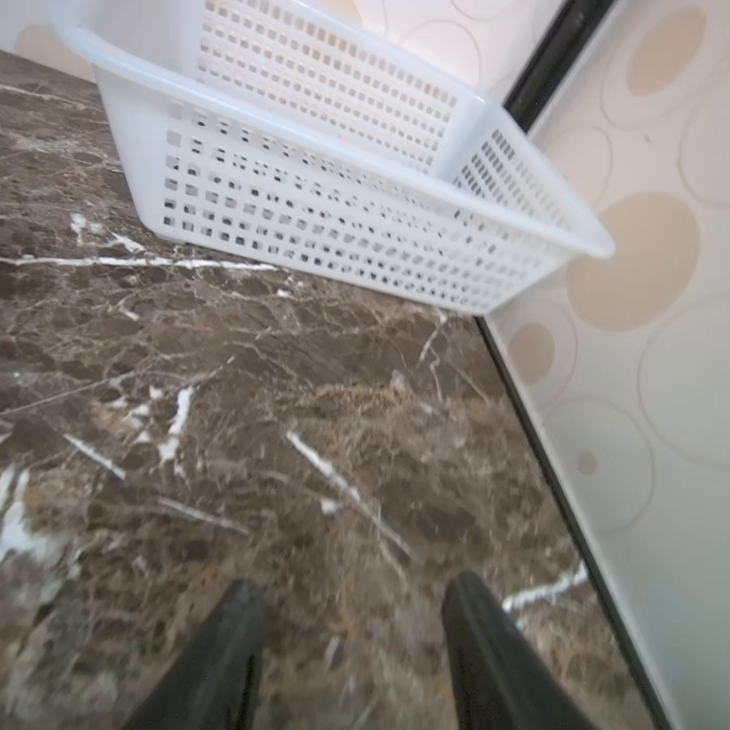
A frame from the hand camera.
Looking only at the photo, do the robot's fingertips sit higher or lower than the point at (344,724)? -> higher
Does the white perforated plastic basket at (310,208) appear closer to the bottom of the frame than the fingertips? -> no
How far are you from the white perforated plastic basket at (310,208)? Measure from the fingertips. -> 20.1cm
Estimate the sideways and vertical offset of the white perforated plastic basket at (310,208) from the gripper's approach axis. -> 2.8cm left, then 5.6cm up
